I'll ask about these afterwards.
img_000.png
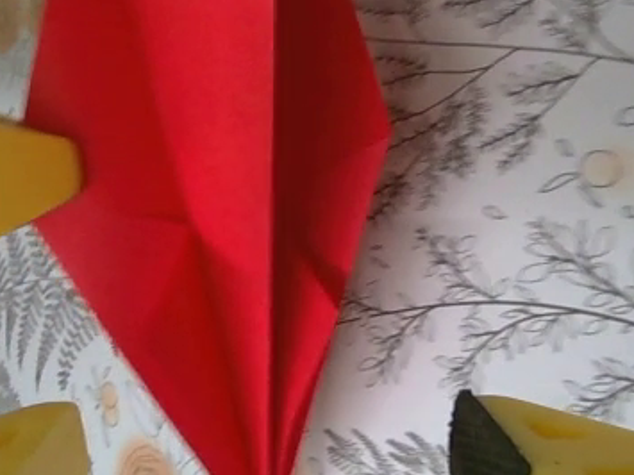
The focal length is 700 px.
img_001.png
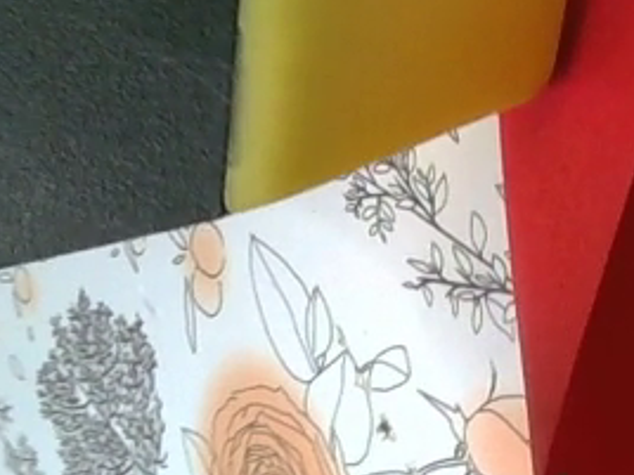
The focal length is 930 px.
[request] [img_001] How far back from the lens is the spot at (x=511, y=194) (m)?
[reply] The spot at (x=511, y=194) is at a depth of 0.108m.
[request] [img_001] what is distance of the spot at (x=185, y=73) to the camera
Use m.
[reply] The z-distance from the camera to the spot at (x=185, y=73) is 0.077m.
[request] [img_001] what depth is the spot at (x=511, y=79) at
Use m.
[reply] The z-distance from the camera to the spot at (x=511, y=79) is 0.091m.
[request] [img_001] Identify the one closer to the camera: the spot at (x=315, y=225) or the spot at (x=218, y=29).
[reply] Between the spot at (x=315, y=225) and the spot at (x=218, y=29), the one closer to the camera is the spot at (x=218, y=29).
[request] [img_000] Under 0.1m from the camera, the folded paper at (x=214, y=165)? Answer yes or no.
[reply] No.
